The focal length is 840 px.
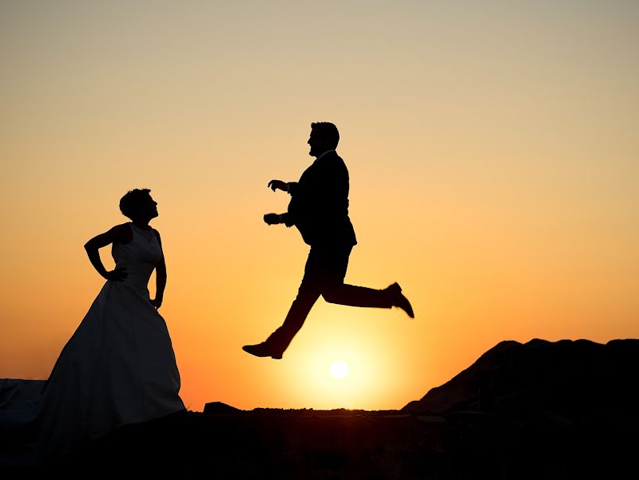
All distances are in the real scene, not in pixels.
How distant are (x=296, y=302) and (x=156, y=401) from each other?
189cm

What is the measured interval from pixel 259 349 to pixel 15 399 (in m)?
3.06

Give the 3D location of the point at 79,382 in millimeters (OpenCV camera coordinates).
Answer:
(-2597, 1543, 9181)

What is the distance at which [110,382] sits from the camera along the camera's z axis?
358 inches

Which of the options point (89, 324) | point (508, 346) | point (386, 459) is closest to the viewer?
point (386, 459)

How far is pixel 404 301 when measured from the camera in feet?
30.0

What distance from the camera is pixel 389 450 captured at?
26.3 ft

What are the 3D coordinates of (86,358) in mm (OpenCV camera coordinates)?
(-2543, 1296, 9266)

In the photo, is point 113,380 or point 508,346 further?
point 508,346

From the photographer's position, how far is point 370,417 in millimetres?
8392

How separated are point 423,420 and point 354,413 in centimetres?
98

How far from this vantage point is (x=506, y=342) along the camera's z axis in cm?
1572

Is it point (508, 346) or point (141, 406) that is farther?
point (508, 346)

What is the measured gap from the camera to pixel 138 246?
957 centimetres

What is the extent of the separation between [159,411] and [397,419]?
2.68m

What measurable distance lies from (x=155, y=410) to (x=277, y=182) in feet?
9.22

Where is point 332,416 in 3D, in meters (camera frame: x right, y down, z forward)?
(0.13, 1.75, 8.39)

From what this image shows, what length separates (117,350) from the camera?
30.5 feet

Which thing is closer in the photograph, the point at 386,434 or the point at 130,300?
the point at 386,434

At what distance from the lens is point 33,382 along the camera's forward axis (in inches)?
398

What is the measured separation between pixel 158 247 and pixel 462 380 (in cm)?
745

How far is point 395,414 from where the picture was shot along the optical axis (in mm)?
8762

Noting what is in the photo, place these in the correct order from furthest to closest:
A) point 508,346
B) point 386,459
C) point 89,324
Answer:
point 508,346
point 89,324
point 386,459
